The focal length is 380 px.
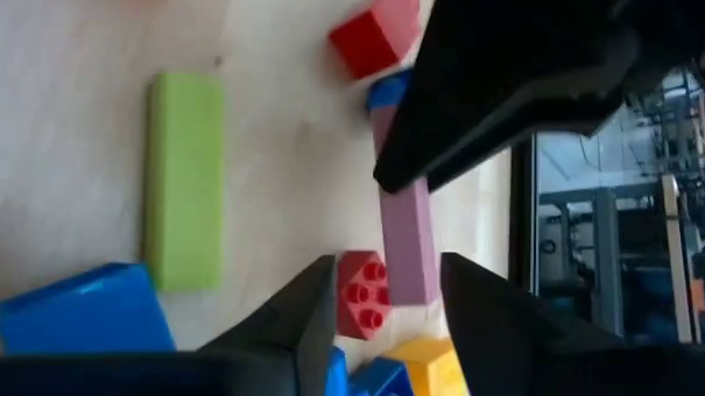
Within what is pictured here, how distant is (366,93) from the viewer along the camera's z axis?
223mm

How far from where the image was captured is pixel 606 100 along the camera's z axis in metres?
0.145

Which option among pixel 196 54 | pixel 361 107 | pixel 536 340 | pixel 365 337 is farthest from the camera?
pixel 361 107

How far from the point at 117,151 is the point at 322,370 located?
0.098 meters

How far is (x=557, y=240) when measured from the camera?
8.261 feet

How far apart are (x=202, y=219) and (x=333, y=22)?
0.137m

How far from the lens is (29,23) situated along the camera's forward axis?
0.365 feet

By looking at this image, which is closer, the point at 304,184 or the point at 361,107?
the point at 304,184

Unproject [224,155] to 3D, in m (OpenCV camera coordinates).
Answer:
(-0.052, -0.017, 0.154)

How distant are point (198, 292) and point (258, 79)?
0.310 ft

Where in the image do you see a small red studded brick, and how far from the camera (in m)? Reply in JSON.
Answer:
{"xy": [362, 296], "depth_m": 0.181}

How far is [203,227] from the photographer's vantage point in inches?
5.14

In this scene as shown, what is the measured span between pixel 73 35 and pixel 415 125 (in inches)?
4.47

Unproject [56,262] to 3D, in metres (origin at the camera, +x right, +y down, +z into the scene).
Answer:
(-0.089, 0.019, 0.111)

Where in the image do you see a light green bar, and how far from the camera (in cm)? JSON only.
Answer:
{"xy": [184, 177], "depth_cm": 12.7}

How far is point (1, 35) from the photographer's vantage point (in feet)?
0.349

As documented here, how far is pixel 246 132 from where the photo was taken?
0.163 m

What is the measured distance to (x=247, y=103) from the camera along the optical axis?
164 mm

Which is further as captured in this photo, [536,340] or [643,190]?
[643,190]
